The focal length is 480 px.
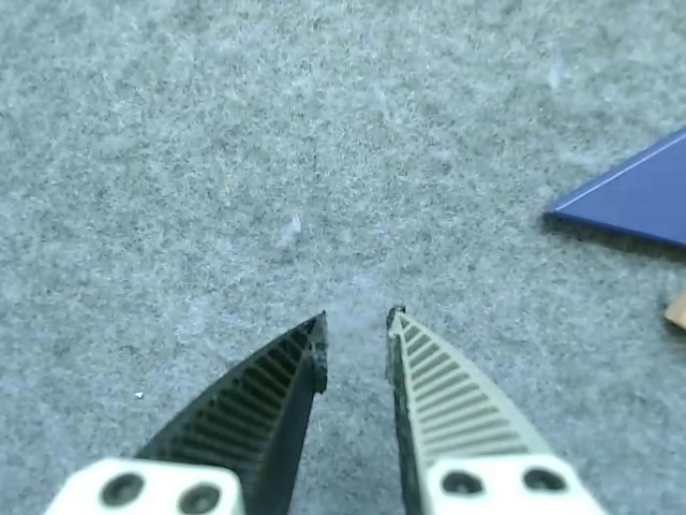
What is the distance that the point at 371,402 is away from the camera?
0.16 m

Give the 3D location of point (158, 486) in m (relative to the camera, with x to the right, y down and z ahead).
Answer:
(-0.028, 0.033, 0.072)

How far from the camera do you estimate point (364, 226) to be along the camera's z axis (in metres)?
0.15

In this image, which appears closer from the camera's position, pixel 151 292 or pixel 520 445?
pixel 520 445

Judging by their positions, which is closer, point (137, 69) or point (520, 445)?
point (520, 445)

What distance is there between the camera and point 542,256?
150 mm

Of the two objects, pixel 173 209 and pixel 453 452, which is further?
pixel 173 209

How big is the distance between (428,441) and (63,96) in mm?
160

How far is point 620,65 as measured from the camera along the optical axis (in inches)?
5.67

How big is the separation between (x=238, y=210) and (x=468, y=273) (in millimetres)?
77

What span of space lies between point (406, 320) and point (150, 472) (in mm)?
70

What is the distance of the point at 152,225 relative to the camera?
6.40 inches

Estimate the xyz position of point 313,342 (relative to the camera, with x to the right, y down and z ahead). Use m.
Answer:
(-0.008, 0.021, 0.123)

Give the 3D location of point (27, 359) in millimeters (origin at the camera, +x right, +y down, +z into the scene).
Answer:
(-112, 34, 170)

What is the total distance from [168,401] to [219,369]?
0.02m

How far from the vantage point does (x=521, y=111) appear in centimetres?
14.8

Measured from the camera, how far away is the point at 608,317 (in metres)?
0.15

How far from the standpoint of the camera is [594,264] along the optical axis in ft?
0.49

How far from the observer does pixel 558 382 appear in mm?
152

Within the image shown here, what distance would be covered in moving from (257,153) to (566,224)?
0.10 metres

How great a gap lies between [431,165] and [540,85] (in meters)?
0.04
